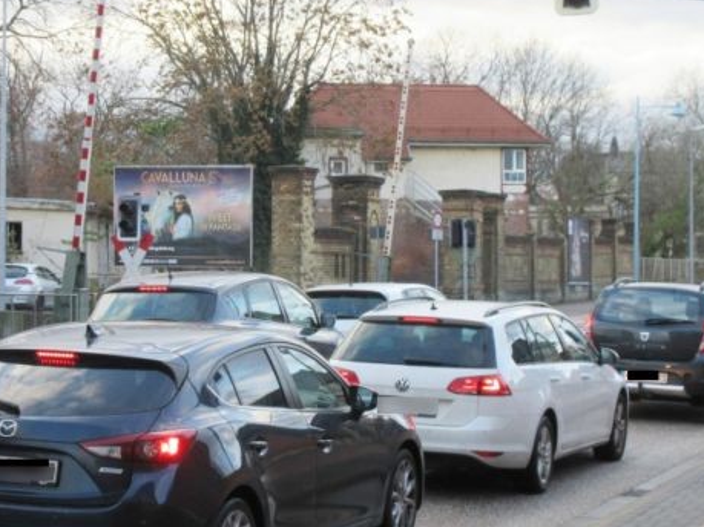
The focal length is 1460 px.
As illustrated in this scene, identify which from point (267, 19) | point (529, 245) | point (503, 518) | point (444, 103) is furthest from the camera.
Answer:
point (444, 103)

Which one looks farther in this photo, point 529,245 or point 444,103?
point 444,103

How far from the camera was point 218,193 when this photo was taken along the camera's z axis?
104 feet

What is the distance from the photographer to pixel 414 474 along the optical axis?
9.62 m

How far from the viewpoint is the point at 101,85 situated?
50711mm

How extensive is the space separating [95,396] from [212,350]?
76 cm

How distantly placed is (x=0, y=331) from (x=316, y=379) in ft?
57.8

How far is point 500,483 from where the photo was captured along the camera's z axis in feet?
41.4

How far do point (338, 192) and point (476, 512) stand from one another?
101ft

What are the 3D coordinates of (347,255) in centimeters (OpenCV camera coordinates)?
(-13, -23, 4030)

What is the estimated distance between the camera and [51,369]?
720cm

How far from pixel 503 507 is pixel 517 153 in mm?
69471

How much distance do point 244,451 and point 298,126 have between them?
39.7m

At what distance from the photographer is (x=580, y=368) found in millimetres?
13029

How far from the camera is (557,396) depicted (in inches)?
484

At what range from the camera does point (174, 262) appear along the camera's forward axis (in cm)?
3226

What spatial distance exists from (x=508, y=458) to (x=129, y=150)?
3623 cm

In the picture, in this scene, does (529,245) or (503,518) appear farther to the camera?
(529,245)

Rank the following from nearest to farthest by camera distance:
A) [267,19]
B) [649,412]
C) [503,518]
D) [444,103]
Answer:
[503,518]
[649,412]
[267,19]
[444,103]

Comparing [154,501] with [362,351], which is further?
[362,351]

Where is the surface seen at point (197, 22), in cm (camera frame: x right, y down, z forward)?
(-468, -731, 4387)

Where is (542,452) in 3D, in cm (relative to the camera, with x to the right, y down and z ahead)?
(154, 153, 1201)

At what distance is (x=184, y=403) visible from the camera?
704 cm
